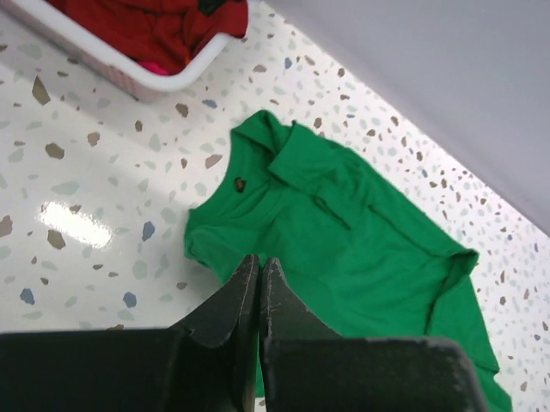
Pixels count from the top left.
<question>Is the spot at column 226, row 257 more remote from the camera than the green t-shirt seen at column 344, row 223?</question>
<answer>No.</answer>
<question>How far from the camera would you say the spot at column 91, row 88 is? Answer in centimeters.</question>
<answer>Approx. 37.3cm.</answer>
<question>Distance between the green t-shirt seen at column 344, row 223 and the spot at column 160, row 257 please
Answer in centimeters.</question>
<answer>Approx. 24.5cm.</answer>
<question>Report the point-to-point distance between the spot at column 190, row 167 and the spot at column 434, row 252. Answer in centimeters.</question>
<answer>Approx. 39.6cm.</answer>
